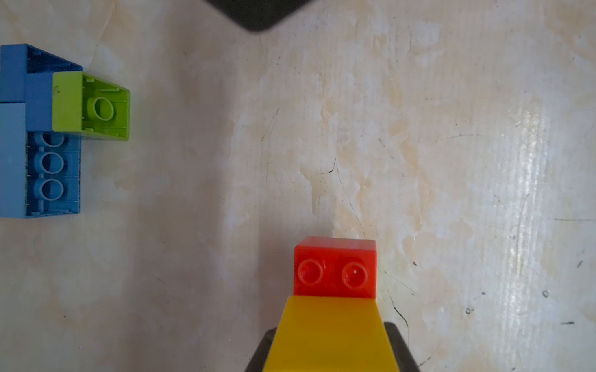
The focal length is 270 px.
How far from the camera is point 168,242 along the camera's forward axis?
0.606ft

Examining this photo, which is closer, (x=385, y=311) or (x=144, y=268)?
(x=385, y=311)

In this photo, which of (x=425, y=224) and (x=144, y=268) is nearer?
(x=425, y=224)

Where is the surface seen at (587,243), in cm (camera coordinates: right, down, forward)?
(14.5, 2.7, 12.2)

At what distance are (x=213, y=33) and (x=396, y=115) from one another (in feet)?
0.397

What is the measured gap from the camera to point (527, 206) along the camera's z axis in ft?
0.424

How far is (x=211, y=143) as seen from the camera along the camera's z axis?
6.94 inches

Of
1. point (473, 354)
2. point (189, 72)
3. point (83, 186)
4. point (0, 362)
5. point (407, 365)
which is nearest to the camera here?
point (407, 365)

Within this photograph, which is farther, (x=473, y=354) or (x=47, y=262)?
(x=47, y=262)

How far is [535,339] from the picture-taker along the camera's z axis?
128mm

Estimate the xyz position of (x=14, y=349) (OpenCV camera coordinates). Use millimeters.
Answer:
(-203, 112, 219)

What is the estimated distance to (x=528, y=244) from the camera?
12.9 cm

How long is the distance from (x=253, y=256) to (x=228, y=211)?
0.030m

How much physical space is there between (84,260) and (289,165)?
157mm

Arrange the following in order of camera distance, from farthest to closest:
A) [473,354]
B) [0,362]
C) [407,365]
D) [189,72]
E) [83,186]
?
[0,362], [83,186], [189,72], [473,354], [407,365]

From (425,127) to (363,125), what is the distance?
3.3cm

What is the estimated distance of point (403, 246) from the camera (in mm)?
146

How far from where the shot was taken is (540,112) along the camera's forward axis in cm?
12.8

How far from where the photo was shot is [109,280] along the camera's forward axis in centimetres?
19.7

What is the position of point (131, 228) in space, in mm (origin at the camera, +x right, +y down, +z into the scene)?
(-108, 26, 192)

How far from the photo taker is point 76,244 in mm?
204

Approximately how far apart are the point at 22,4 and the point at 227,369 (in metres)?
0.274

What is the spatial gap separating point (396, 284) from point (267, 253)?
7.7 centimetres
